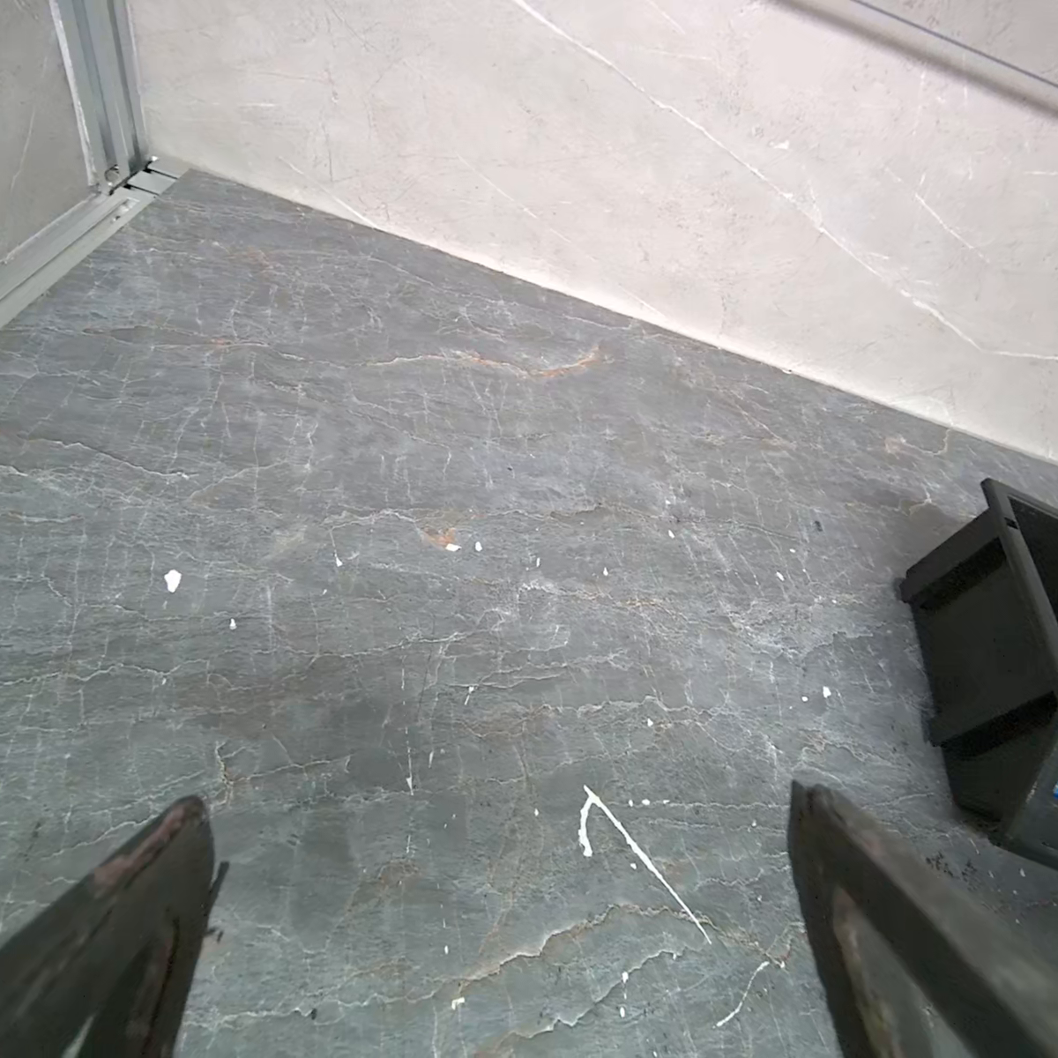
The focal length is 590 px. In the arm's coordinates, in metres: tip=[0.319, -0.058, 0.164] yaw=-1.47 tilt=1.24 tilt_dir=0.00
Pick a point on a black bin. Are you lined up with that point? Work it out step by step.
Black bin: pixel (1036, 592)
Where the gripper would land if lowered straight down: (386, 983)
Gap right in the image ≈ 0.289 m
Gap up in the image ≈ 0.139 m
Image right, in the arm's axes = (cos(yaw), sin(yaw)) = (cos(-1.47), sin(-1.47)) = (0.101, -0.995)
Image up, in the arm's axes = (-sin(yaw), cos(yaw)) = (0.995, 0.101)
Move = gap right × image right + gap up × image up = 0.289 × (0.101, -0.995) + 0.139 × (0.995, 0.101) = (0.167, -0.274) m
New position = tip + move = (0.319, -0.058) + (0.167, -0.274) = (0.486, -0.332) m
Distance to move = √(0.167² + (-0.274)²) = 0.321 m
Lined up (within 0.02 m)? 0.321 ≥ 0.02, so no
